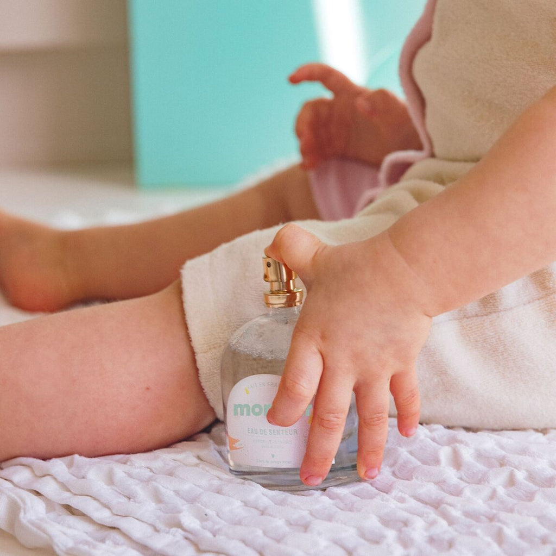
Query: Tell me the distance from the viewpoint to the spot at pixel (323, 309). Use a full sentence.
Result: The distance from the camera to the spot at pixel (323, 309) is 19.1 in.
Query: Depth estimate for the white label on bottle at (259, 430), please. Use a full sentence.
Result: The estimated depth of the white label on bottle at (259, 430) from the camera is 19.8 in.
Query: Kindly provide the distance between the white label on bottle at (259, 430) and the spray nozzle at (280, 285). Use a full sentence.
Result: A string stretched from the white label on bottle at (259, 430) to the spray nozzle at (280, 285) would measure 2.6 in.
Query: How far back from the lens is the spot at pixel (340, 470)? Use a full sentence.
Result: Seen from the camera, the spot at pixel (340, 470) lies at a depth of 20.3 in.
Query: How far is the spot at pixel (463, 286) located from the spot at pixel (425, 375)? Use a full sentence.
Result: distance from the spot at pixel (463, 286) to the spot at pixel (425, 375) is roughly 3.3 in
